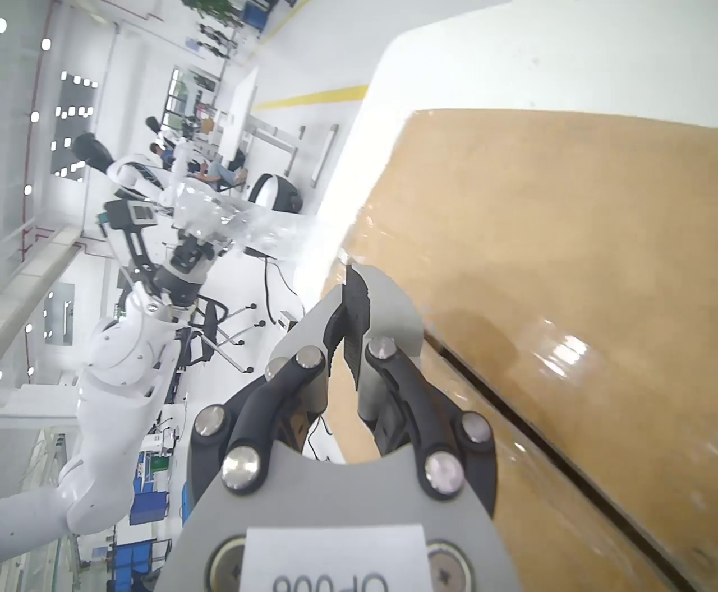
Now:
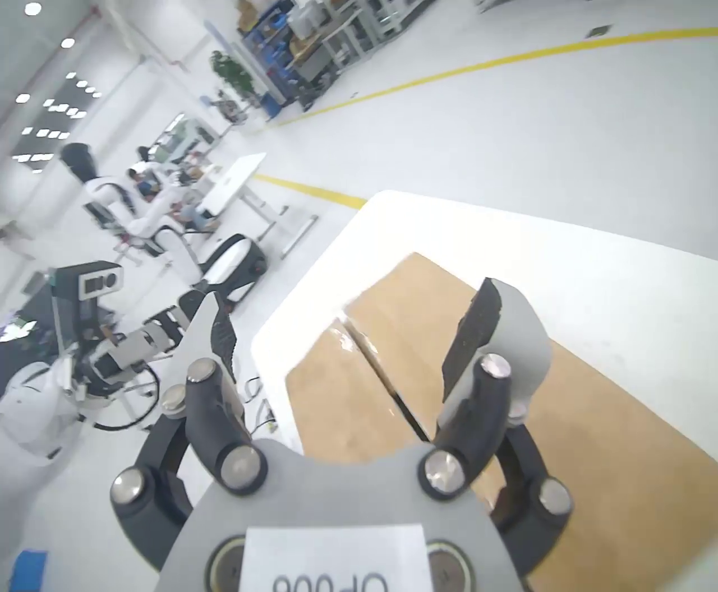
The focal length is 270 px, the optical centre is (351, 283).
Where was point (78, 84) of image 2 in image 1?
[75, 80]
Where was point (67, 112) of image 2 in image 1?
[78, 113]
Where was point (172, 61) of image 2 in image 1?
[144, 15]
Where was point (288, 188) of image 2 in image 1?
[299, 105]
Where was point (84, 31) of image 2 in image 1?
[55, 24]
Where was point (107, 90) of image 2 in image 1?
[100, 75]
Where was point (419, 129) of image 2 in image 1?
out of view
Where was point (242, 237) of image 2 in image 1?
[268, 177]
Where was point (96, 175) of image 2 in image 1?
[112, 160]
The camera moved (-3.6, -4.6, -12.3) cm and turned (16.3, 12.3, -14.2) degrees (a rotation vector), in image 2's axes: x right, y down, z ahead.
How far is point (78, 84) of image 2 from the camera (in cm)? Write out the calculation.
In image 1: (75, 80)
Lens distortion: too large to triangulate
Depth ~ 470.6 cm
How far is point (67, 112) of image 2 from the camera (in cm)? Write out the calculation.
In image 1: (78, 113)
Lens distortion: too large to triangulate
Depth ~ 473.4 cm
